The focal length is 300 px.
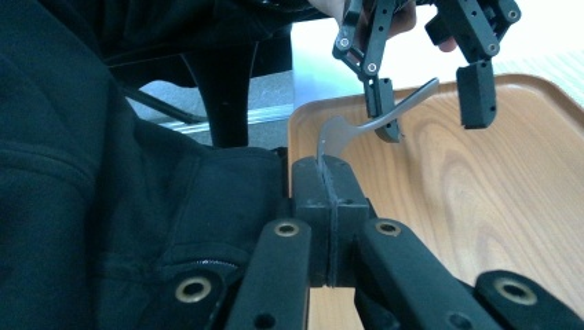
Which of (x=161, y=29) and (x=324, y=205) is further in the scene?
(x=161, y=29)

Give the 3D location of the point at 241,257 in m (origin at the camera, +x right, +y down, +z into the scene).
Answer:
(-0.034, 0.064, 0.205)

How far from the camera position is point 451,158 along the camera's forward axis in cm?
26.3

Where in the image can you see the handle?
(407, 99)

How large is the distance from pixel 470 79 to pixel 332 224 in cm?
15.9

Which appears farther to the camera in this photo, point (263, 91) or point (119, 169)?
point (263, 91)

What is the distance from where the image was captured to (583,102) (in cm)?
28.6

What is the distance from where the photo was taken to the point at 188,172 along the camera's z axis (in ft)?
0.96

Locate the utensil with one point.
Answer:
(335, 135)

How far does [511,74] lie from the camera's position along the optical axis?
12.15 inches

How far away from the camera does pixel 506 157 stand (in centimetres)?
25.4

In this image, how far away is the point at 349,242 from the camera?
83mm

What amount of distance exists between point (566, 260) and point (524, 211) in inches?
1.55

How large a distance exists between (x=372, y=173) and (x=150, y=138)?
22.2 cm

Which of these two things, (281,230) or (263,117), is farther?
(263,117)

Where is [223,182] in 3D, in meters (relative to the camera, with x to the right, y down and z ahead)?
(-0.062, 0.016, 0.276)

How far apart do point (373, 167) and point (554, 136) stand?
0.16 metres

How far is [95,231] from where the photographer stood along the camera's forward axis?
8.02 inches

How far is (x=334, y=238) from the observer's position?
8.3cm
